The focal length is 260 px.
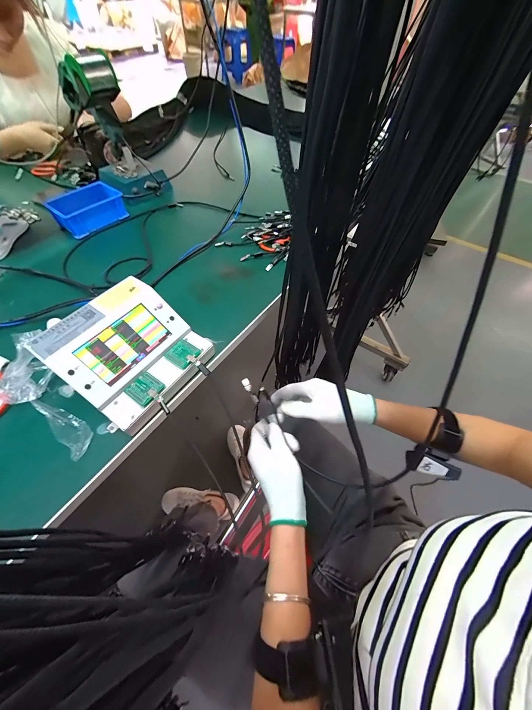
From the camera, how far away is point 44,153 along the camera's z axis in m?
0.763

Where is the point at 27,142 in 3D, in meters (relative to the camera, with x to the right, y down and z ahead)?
(-0.662, -0.588, 0.728)

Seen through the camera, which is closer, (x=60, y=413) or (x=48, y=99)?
(x=60, y=413)

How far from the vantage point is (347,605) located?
13.01 inches

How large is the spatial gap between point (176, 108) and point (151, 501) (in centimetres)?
143.8

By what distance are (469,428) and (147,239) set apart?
710 mm

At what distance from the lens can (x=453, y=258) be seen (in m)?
1.806

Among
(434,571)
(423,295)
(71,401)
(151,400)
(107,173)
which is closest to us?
(434,571)

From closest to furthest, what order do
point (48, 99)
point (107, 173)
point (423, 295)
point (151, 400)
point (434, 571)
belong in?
point (434, 571) < point (151, 400) < point (107, 173) < point (48, 99) < point (423, 295)

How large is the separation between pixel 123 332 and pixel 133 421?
0.414 feet

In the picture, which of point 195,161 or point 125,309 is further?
point 195,161

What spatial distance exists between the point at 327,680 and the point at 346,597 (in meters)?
0.101

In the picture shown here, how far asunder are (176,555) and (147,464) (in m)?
0.551

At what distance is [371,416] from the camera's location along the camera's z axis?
37.1cm

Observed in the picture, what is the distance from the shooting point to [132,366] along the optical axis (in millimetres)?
370

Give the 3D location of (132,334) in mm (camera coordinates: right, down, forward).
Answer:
(-191, -29, 378)

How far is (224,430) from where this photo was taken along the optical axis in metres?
1.160

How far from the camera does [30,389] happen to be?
365 millimetres

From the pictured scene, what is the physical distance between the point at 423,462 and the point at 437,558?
0.161 metres

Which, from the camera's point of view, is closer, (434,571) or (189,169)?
(434,571)

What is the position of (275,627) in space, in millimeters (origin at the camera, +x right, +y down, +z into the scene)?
(9, 271, 262)

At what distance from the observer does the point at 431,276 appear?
1938 millimetres

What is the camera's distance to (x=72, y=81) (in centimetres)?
57.6
